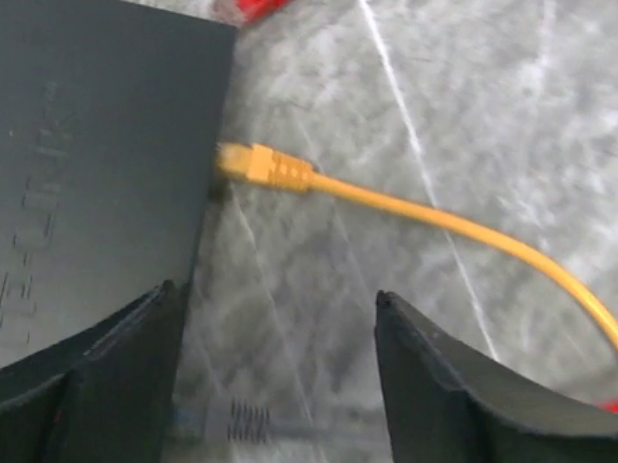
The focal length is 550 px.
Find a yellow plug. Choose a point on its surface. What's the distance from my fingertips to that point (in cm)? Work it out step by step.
Where the fingertips would meet: pixel (274, 301), depth ≈ 14.9 cm
Yellow plug: pixel (257, 163), depth ≈ 18.8 cm
Ahead = object depth − fingertip depth = 18.8 − 14.9 = 3.9 cm
Right of the fingertips ≈ -0.8 cm
Down from the fingertips ≈ -4.3 cm
Distance = √(ahead² + right² + down²) = √(3.9² + (-0.8)² + (-4.3)²) = 5.9 cm
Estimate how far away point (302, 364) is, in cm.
19.9
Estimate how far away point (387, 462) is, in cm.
20.0
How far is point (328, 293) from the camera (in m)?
0.204
